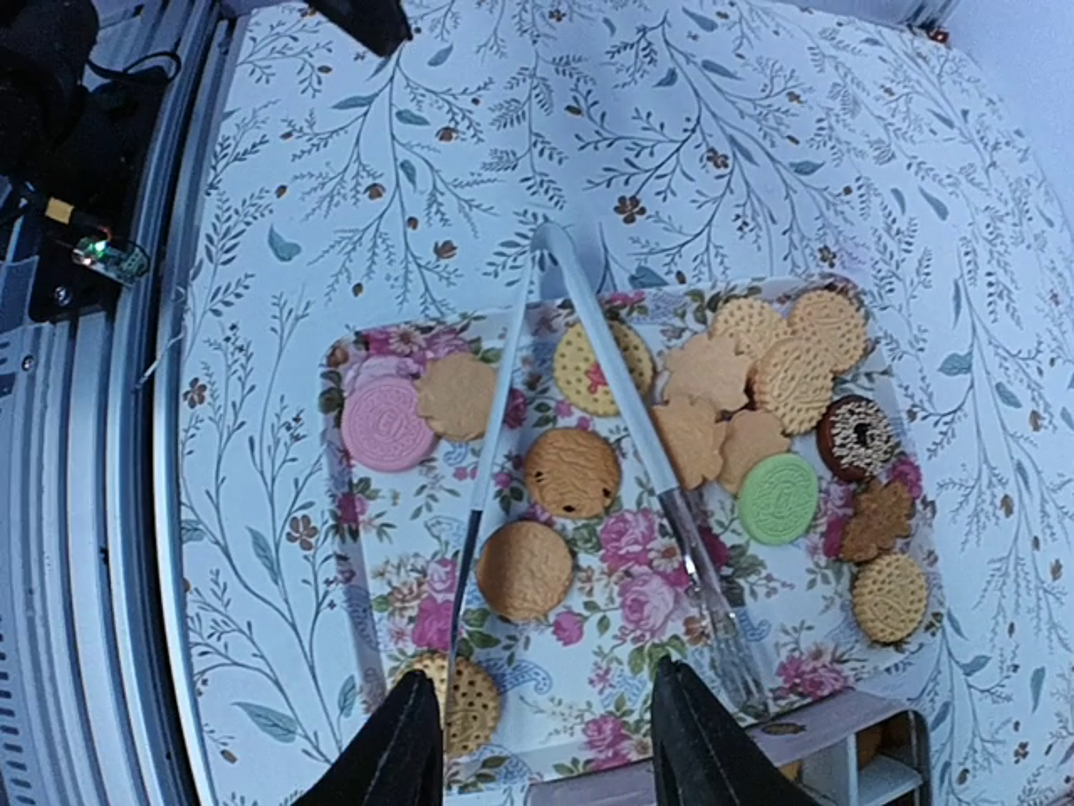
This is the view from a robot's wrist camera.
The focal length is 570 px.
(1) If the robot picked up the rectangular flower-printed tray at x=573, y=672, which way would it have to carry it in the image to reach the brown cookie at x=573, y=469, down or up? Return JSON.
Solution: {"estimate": "up"}
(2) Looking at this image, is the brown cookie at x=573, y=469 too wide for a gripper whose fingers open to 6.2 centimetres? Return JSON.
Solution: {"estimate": false}
